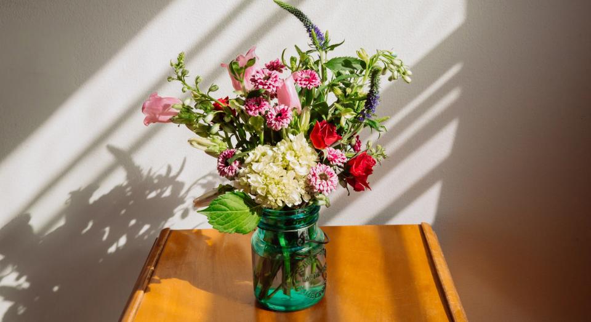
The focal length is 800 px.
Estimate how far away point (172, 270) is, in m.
1.521
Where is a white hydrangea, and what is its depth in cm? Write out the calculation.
Location: (278, 172)
Opposite edges: (247, 192), (313, 149)
Span in pixels = sqrt((313 - 247)^2 + (192 - 149)^2) = 79 px
True span ≈ 12.1 cm
Depth = focal length * true span / span in pixels = 800 * 12.1 / 79 = 122.5 cm
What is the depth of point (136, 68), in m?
1.618
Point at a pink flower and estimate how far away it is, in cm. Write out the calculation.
Location: (247, 72)
Opposite edges: (237, 90), (253, 45)
Span in pixels = sqrt((253 - 237)^2 + (90 - 45)^2) = 48 px
True span ≈ 7.7 cm
Depth = focal length * true span / span in pixels = 800 * 7.7 / 48 = 128.3 cm
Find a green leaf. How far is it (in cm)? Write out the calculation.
Location: (233, 213)
Opposite edges: (198, 211), (259, 213)
Span in pixels = sqrt((259 - 198)^2 + (213 - 211)^2) = 61 px
True span ≈ 9.5 cm
Depth = focal length * true span / span in pixels = 800 * 9.5 / 61 = 124.6 cm
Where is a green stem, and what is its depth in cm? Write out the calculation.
Location: (285, 265)
Opposite edges: (282, 233), (288, 295)
Span in pixels = sqrt((288 - 282)^2 + (295 - 233)^2) = 62 px
True span ≈ 10.5 cm
Depth = focal length * true span / span in pixels = 800 * 10.5 / 62 = 135.5 cm
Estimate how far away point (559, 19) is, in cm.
158.3
